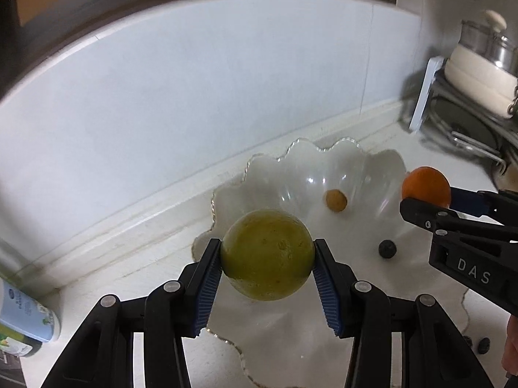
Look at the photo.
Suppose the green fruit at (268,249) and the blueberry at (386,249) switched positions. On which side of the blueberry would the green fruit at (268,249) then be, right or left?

Right.

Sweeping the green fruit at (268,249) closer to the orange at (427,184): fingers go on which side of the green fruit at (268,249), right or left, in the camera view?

Left.

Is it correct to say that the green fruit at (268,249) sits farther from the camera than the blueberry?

No.

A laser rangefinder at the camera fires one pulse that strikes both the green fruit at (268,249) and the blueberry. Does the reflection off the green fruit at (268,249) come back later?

No.

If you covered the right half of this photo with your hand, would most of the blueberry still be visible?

No.

